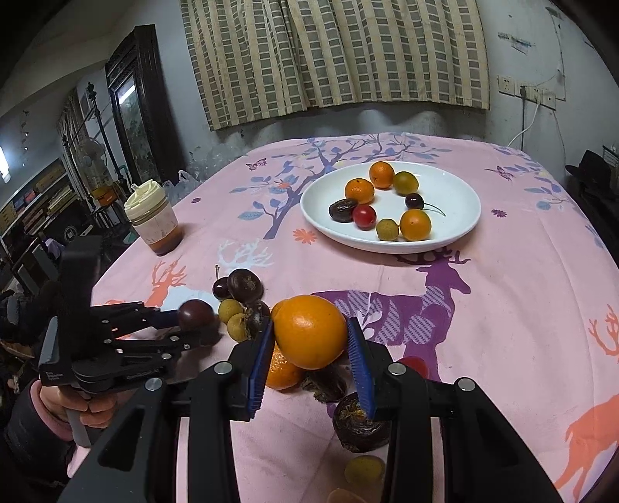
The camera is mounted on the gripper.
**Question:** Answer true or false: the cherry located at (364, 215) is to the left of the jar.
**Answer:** false

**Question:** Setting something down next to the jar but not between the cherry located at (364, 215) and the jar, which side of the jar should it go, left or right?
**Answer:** left

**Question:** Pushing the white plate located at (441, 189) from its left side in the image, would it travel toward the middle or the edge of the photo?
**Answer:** the edge

